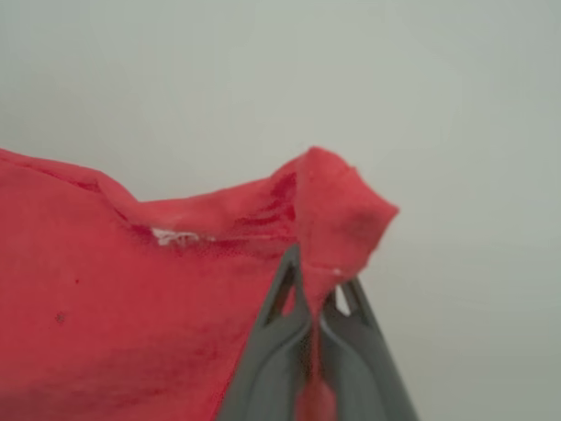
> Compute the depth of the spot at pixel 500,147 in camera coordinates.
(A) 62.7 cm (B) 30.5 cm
B
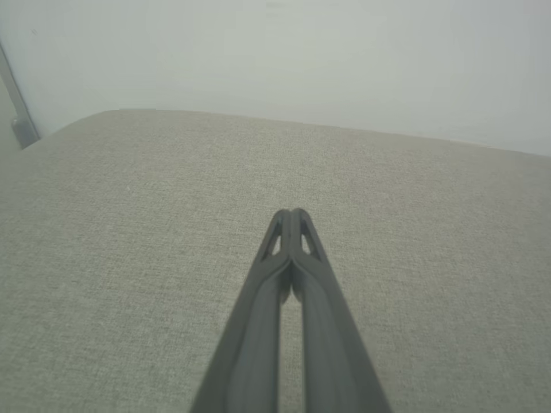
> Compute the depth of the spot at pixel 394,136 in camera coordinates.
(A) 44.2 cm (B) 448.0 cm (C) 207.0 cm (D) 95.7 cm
A
